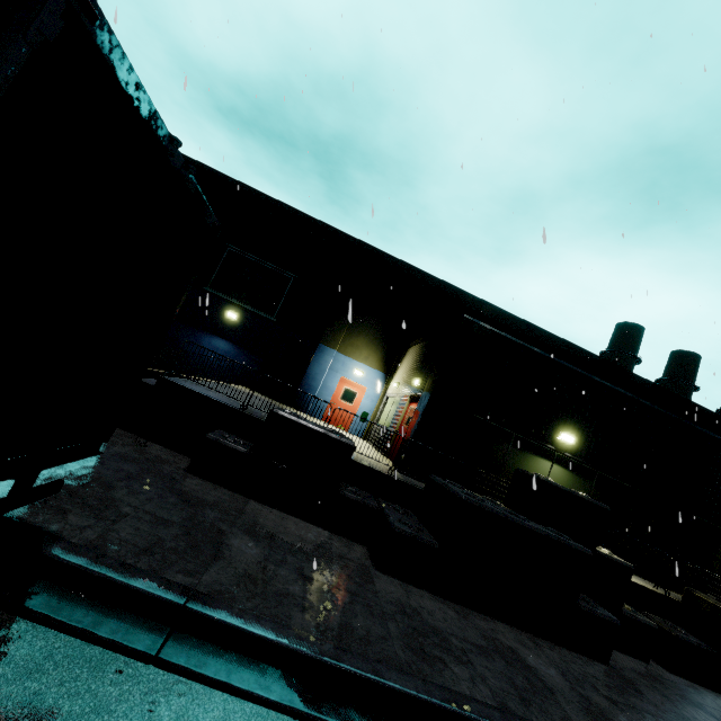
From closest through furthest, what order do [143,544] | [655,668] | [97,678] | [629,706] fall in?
[97,678] → [143,544] → [629,706] → [655,668]

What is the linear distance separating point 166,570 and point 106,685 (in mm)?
1230

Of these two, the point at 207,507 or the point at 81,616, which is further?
the point at 207,507

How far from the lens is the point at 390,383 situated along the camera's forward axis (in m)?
18.6

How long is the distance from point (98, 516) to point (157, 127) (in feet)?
14.5

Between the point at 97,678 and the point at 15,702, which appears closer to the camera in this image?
the point at 15,702

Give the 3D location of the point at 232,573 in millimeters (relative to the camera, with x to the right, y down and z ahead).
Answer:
(-1589, 2653, 4480)

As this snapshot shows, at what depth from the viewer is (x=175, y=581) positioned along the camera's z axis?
384 centimetres

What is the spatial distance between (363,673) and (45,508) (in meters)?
3.97

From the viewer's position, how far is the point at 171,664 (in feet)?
10.3

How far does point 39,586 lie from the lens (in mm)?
3326

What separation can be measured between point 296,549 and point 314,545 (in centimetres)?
54

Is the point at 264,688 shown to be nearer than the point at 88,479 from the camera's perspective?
Yes

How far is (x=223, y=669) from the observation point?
3.31 metres

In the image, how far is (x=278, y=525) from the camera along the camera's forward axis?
21.7 ft

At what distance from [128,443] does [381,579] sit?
5639 millimetres

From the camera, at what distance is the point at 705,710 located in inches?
270

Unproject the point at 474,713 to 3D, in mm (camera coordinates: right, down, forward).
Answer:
(1225, 3785, 3863)

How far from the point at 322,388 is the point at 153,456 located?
11.3 metres

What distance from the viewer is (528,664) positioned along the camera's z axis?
5562 millimetres

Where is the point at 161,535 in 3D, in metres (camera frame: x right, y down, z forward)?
(-2.55, 2.25, 4.63)

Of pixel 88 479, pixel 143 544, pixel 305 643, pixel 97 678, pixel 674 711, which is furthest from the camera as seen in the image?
pixel 674 711

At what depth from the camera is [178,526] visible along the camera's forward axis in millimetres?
5027
